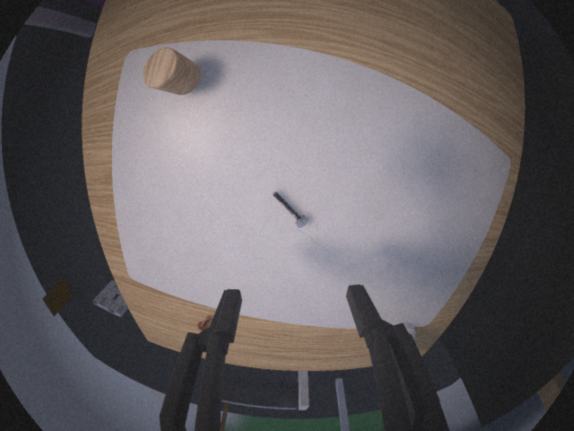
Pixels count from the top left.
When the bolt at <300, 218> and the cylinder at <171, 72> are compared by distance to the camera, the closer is the cylinder.
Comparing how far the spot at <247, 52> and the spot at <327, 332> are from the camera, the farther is the spot at <327, 332>.
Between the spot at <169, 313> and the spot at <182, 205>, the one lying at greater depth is the spot at <169, 313>.
